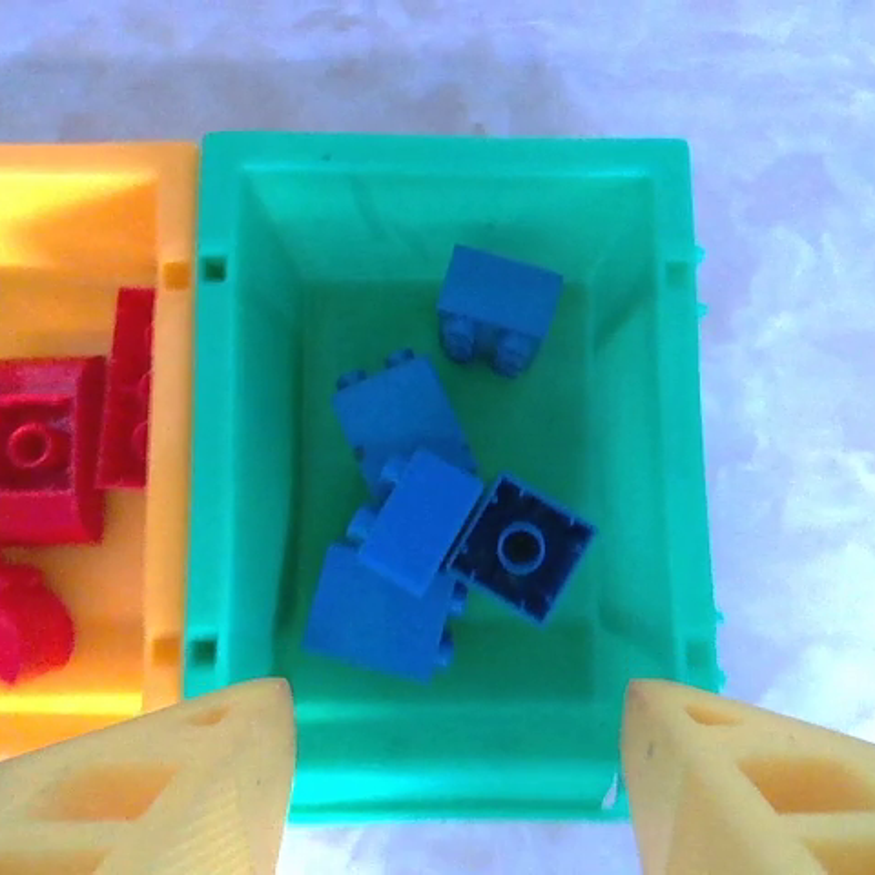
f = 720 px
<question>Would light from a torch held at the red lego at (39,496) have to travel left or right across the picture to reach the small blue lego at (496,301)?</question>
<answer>right</answer>
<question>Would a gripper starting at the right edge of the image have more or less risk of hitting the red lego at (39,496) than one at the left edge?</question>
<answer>less</answer>
